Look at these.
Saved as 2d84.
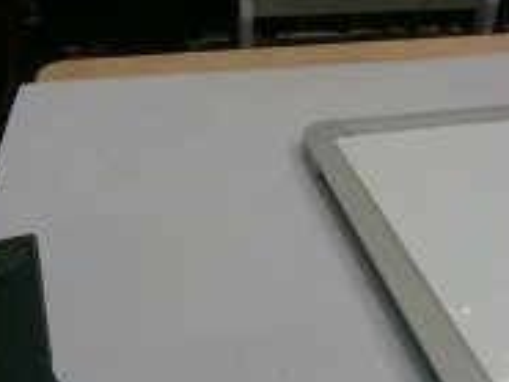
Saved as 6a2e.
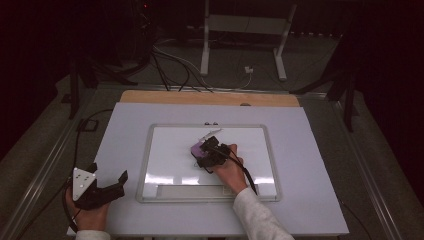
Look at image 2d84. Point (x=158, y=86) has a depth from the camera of 16.6 inches.
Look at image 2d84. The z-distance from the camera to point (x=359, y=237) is 10.3 inches.
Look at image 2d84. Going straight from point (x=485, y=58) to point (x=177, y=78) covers 9.2 inches.
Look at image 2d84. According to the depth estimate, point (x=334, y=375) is 8.1 inches from the camera.
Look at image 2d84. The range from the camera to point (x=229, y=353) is 8.6 inches.
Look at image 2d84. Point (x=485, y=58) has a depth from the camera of 17.9 inches.
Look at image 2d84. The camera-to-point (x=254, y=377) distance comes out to 8.2 inches.
